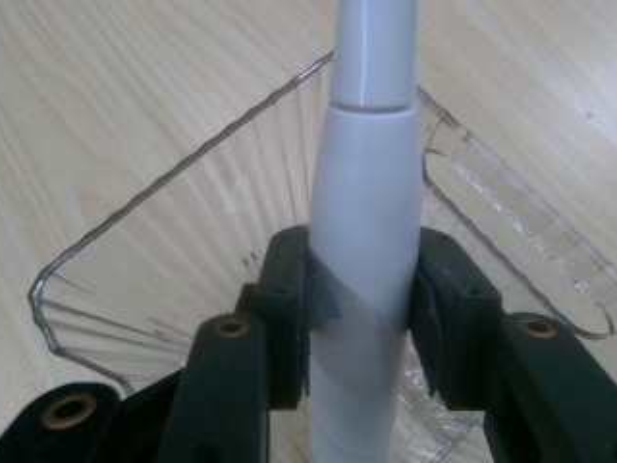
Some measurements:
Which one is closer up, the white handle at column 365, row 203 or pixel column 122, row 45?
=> The nearer one is the white handle at column 365, row 203.
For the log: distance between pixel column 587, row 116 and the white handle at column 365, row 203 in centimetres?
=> Around 22.0 cm.
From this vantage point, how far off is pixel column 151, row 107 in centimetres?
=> Around 23.3 cm.
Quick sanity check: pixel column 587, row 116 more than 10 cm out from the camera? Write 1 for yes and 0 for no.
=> 1
